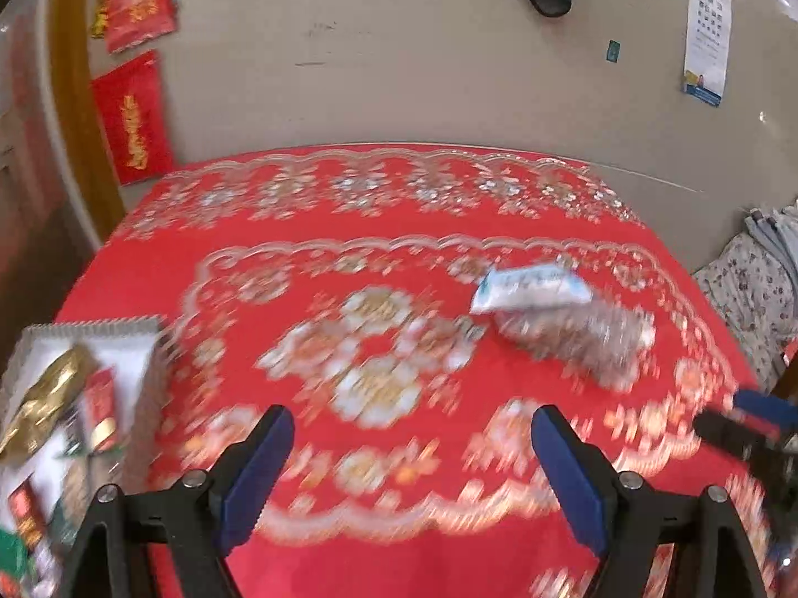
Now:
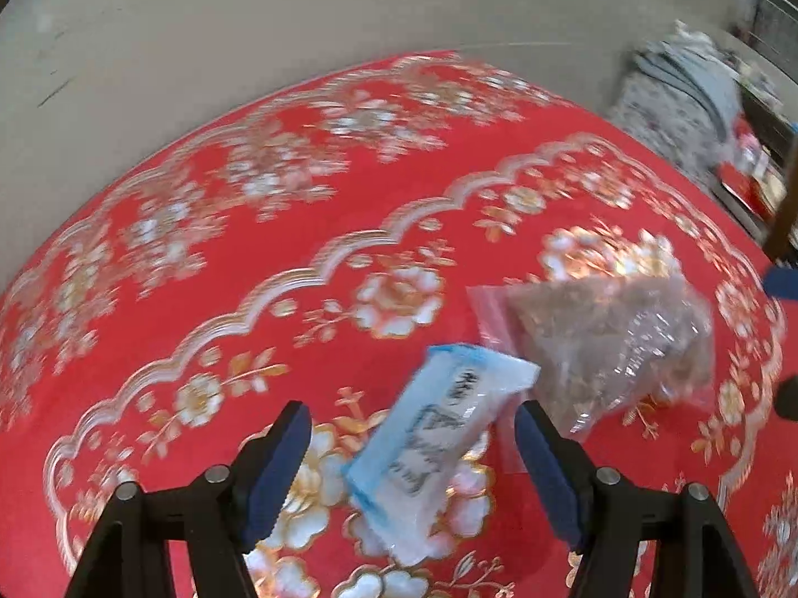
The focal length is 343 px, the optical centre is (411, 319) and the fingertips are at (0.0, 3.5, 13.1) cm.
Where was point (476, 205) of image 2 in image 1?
[537, 252]
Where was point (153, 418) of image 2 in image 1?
[317, 261]
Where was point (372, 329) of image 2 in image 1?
[453, 275]
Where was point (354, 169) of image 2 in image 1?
[480, 209]
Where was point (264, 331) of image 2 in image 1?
[400, 252]
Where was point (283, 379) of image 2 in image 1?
[399, 273]
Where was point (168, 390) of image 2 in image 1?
[333, 254]
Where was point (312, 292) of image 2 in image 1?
[432, 249]
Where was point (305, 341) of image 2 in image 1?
[419, 264]
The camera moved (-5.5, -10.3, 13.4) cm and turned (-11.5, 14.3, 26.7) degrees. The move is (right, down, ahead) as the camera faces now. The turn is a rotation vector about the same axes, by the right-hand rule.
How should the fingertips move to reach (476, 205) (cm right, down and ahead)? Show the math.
Match in image 1: (537, 252)
Lens distortion: small
With the camera's turn undone = (537, 252) rotated by (11.5, -14.3, -26.7) degrees = (395, 151)
Shift in x = 395 - 476 = -81 px
Pixels from centre = 395 - 411 = -16 px
Depth = (focal length * move right - pixels from centre * move ahead) / shift = (343 * (-5.5) - (-16) * 13.4) / (-81) = (-1886.5 - (-214.4)) / (-81) = -1672.1 / (-81) = 20.6 cm
Right of the camera: about 4.2 cm
Down from the camera: about -7.3 cm
Offset = (right, down, depth) - fingertips = (4.2, -7.3, 20.6) - (0.0, 3.5, 13.1) = (4.2, -10.8, 7.5) cm
Between the fingers? no
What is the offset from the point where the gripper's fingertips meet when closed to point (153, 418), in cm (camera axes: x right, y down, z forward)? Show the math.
Match in image 1: (317, 261)
Lens distortion: too large to triangulate
Depth by eye: about 13.9 cm
Right of the camera: about -13.7 cm
Down from the camera: about 5.3 cm
Offset = (right, down, depth) - fingertips = (-13.7, 5.3, 13.9) - (0.0, 3.5, 13.1) = (-13.7, 1.8, 0.8) cm
Between the fingers? no
